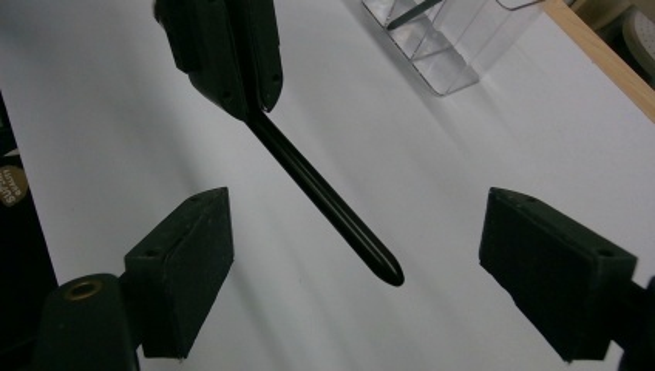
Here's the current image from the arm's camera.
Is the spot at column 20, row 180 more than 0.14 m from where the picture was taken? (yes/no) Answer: yes
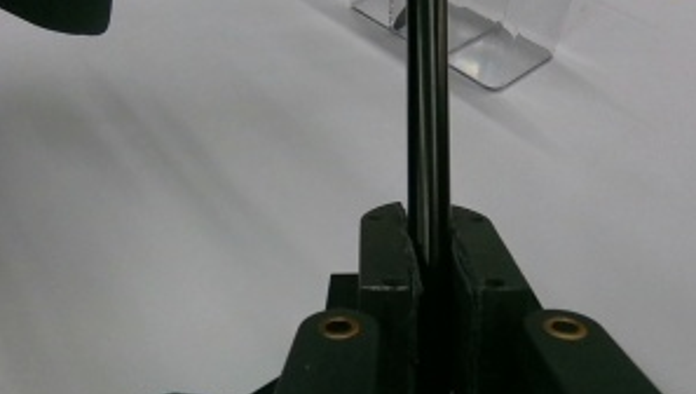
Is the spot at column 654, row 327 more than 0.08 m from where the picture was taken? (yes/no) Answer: yes
